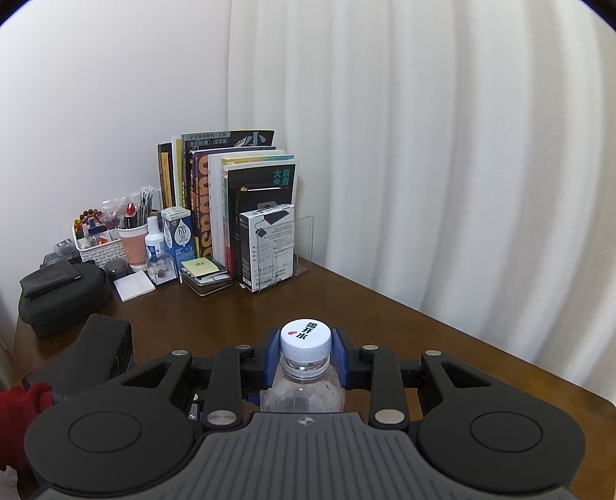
Given the white basket near [98, 250] and the black case near [61, 296], return the one closer to the camera.
A: the black case
B: the white basket
Answer: A
Could you figure out which of the surface at [449, 164] and the surface at [409, 432] is farther away?
A: the surface at [409, 432]
B: the surface at [449, 164]
Answer: B
I'd like the distance from the camera to the surface at [89, 185].
A: 0.59 metres
B: 0.32 metres
Answer: A
how far away is the surface at [287, 275] from the camera in this shot
A: 0.96 metres
B: 0.57 metres
Answer: B
What's the camera depth reading for the surface at [513, 240]?
A: 0.10 metres
B: 0.05 metres
C: 0.20 metres
D: 0.39 metres
Answer: D
